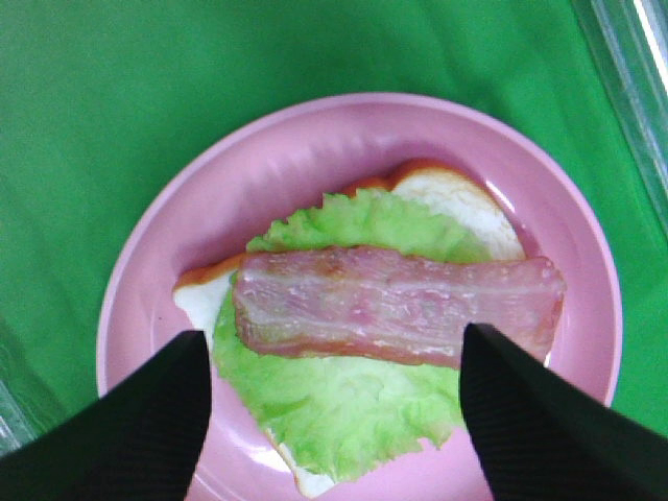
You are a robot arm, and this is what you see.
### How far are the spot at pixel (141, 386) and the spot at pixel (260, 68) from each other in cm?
approximately 15.3 centimetres

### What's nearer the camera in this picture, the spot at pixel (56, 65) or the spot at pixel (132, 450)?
the spot at pixel (132, 450)

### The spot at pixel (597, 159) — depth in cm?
approximately 23.6 centimetres

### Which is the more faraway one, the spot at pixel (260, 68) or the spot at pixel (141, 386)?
the spot at pixel (260, 68)

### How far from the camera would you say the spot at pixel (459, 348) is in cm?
approximately 20.4 centimetres

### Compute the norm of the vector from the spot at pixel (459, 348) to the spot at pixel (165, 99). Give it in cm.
approximately 15.4 centimetres

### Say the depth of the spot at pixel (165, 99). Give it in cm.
approximately 20.9 centimetres

